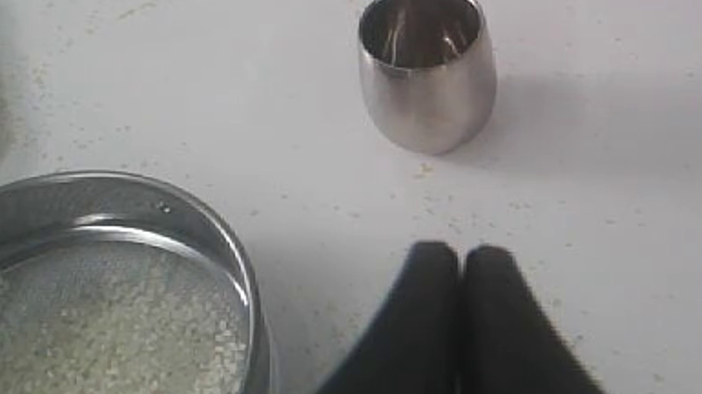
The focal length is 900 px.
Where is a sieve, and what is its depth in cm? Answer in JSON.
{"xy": [44, 256], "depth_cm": 47.1}
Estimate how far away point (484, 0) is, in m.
0.588
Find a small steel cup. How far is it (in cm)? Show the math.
Pixel: (423, 42)
Edge pixels: (360, 68), (493, 68)
Apparent span = 493 - 360 = 133 px
True span ≈ 7.1 cm
Depth = focal length × true span / apparent span = 900 × 7.1 / 133 = 48.0 cm
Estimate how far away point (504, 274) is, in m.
0.108
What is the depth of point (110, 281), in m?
0.462
